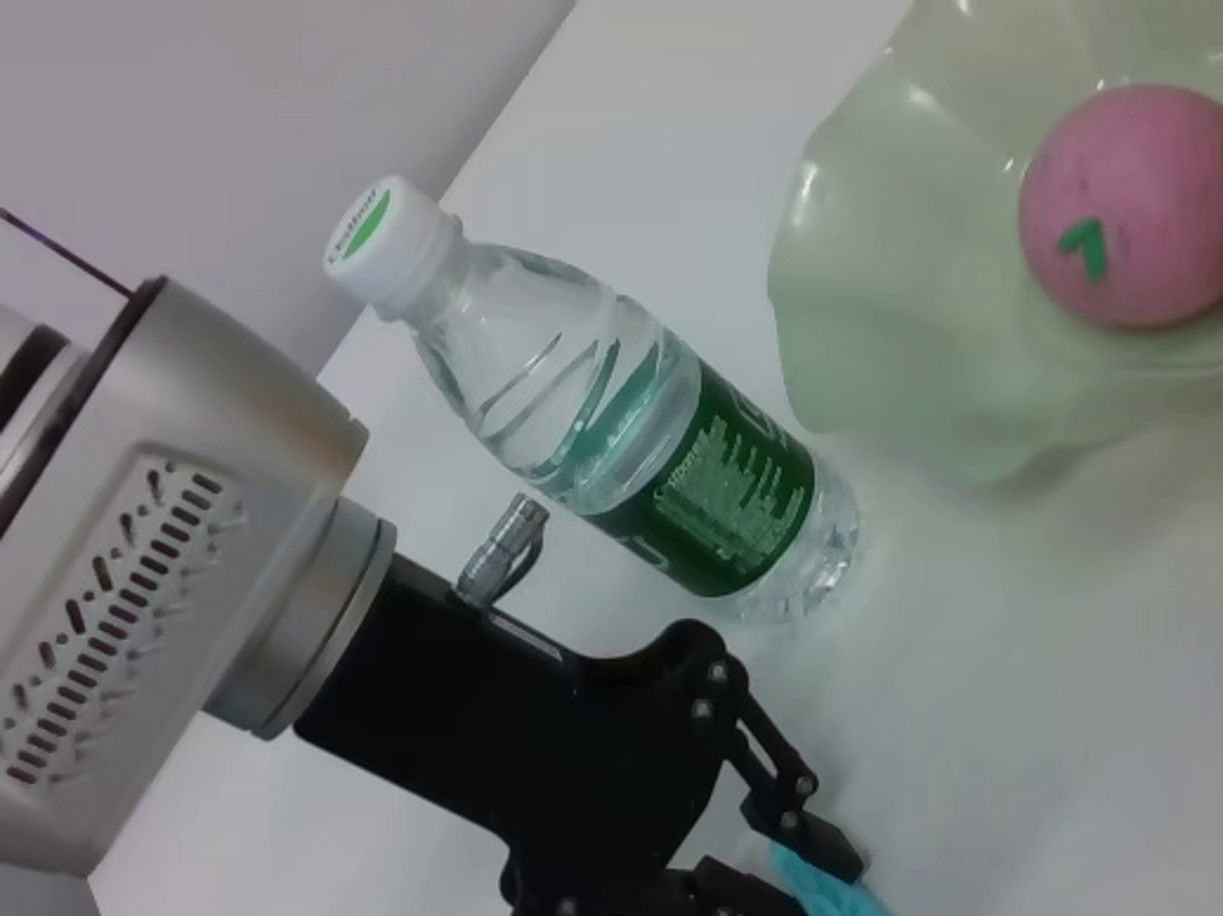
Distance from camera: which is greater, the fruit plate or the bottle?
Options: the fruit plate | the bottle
the fruit plate
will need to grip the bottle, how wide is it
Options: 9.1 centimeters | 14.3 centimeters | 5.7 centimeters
5.7 centimeters
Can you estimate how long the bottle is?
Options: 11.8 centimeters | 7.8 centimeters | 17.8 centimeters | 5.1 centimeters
17.8 centimeters
